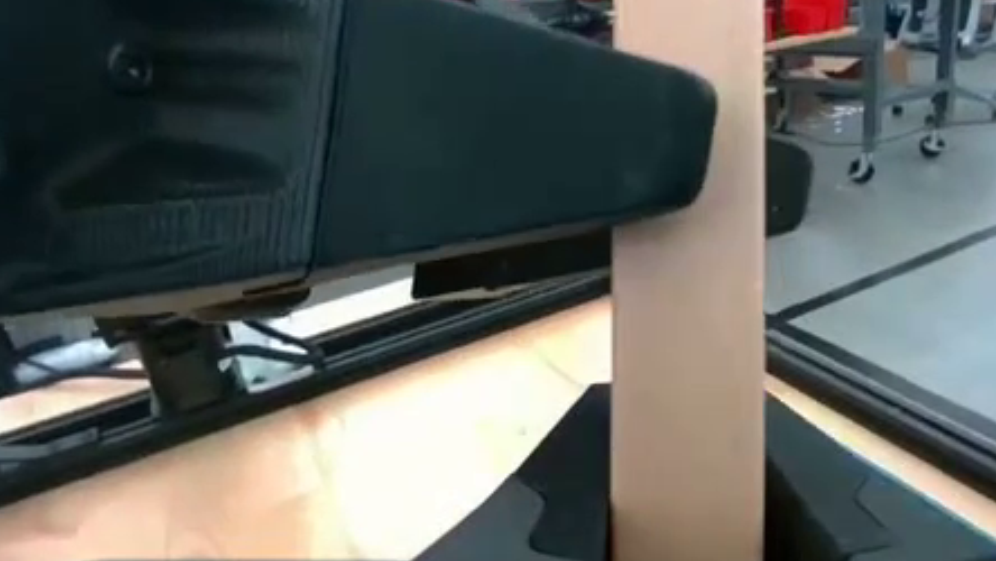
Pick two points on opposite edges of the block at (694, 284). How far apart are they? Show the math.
Actual span: about 1.4 cm
Endpoints: (613, 284), (763, 284)
Span in pixels = 763 - 613 = 150 px
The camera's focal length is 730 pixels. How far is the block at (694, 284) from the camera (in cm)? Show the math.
Distance from the camera = focal length * actual span / span in pixels = 730 * 1.4 / 150 = 6.8 cm
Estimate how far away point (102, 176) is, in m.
0.07
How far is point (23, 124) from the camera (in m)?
0.07
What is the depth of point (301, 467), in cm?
47.5
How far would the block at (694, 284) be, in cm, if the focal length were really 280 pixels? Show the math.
Distance from the camera = focal length * actual span / span in pixels = 280 * 1.4 / 150 = 2.6 cm
